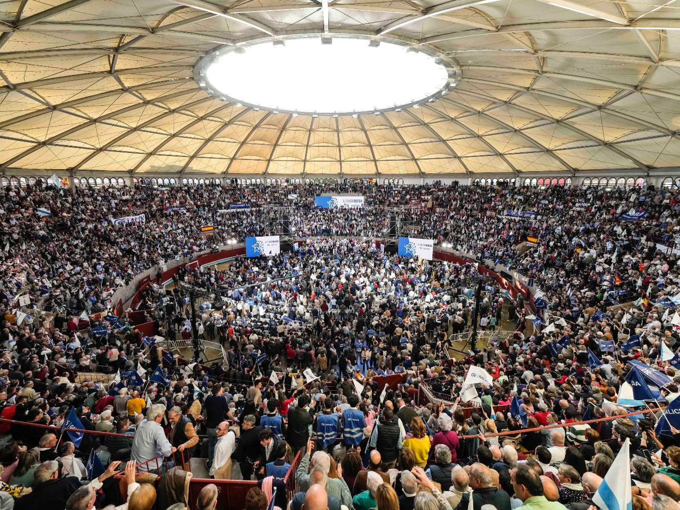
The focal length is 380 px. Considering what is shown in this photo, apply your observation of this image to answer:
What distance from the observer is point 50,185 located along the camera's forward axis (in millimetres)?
34315

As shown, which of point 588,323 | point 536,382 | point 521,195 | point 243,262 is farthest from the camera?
point 521,195

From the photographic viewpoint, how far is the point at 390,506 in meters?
3.52

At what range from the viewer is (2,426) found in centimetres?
742

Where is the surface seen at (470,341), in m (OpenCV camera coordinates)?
(7.43, 4.96, 22.06)

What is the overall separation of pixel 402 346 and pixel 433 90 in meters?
18.9

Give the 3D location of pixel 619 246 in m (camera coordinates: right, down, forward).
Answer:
(17.94, -0.51, 25.00)

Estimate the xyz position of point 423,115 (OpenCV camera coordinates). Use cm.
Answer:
(723, -1220, 3346)

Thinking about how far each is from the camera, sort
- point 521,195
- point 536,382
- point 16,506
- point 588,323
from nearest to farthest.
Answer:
1. point 16,506
2. point 536,382
3. point 588,323
4. point 521,195

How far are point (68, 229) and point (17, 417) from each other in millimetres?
27566

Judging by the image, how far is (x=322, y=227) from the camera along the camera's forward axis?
4780cm

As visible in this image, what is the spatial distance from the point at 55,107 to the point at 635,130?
38.1 meters

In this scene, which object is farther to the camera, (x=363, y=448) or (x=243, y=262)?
(x=243, y=262)

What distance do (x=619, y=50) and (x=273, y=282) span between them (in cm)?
2313

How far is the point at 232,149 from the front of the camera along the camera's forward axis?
4355 cm

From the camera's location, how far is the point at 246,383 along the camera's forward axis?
13.3m

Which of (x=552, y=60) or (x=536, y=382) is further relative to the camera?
(x=552, y=60)

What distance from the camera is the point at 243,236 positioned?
145 feet

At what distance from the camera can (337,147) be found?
154ft

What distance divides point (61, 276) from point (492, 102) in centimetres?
3026

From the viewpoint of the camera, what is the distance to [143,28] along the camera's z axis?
15619 millimetres

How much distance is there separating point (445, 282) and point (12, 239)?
29.9m

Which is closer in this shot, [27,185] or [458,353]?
[458,353]
